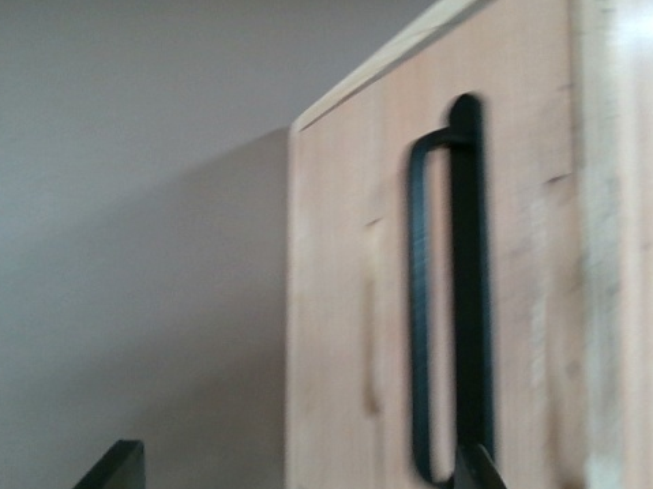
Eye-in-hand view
farther item, the spot at <353, 101> vs the spot at <464, 37> = the spot at <353, 101>
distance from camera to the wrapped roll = can't see any wrapped roll
the spot at <293, 209> depth value = 0.45 metres
depth reading for the handle = 0.21 metres
